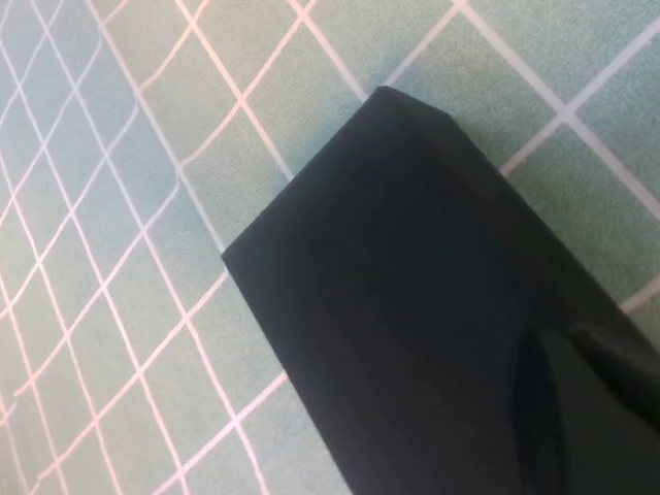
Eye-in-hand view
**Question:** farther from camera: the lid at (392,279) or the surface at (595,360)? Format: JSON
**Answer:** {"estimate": "lid at (392,279)"}

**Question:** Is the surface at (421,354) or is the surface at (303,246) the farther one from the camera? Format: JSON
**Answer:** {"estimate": "surface at (303,246)"}

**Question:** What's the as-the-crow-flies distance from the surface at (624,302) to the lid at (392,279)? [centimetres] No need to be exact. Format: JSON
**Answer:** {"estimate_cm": 6}

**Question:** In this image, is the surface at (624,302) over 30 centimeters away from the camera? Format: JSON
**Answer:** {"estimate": false}

